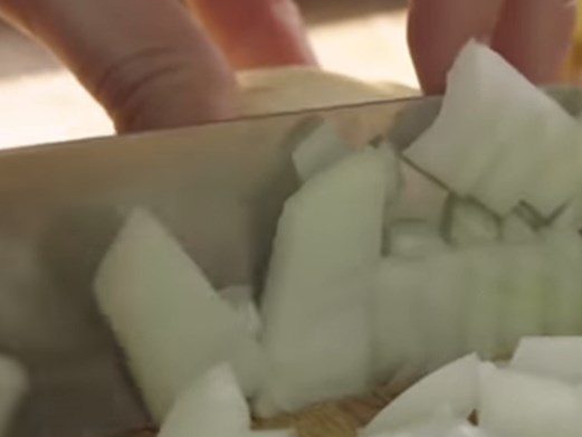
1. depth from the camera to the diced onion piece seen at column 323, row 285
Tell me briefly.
About 39.9 centimeters from the camera.
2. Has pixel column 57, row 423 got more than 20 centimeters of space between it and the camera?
yes
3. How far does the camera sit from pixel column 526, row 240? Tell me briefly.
That's 41.3 centimeters.
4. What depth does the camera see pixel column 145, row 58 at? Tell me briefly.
It's roughly 40.1 centimeters from the lens.
